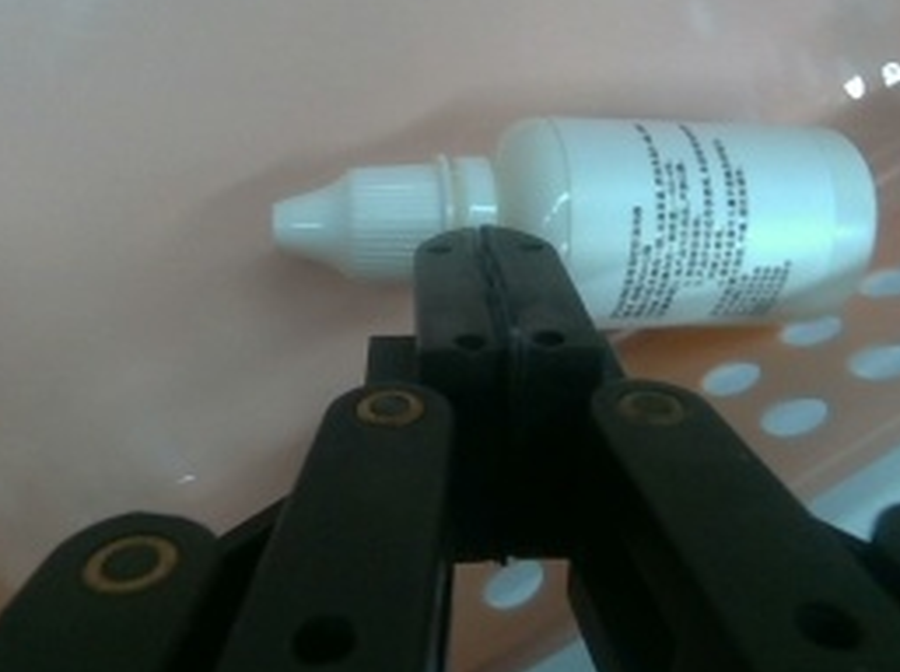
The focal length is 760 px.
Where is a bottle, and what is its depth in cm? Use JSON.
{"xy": [702, 218], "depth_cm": 10.2}
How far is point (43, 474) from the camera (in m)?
0.126
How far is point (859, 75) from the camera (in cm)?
13.4
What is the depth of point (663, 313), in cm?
10.9
